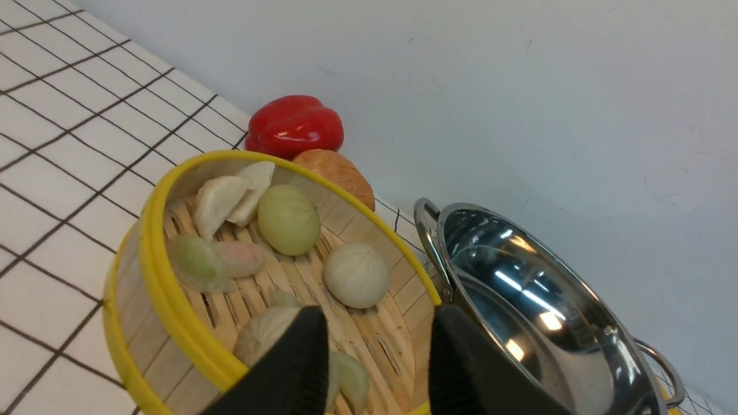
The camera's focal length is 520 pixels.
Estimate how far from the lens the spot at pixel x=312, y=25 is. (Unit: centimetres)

51.9 cm

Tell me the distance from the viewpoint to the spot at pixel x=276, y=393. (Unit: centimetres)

7.9 cm

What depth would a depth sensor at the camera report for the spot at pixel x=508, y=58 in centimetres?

53.3 cm

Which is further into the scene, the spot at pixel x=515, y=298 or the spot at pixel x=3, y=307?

The spot at pixel x=515, y=298

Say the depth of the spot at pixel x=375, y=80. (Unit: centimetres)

54.7 cm

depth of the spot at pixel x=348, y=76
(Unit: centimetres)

54.6 cm

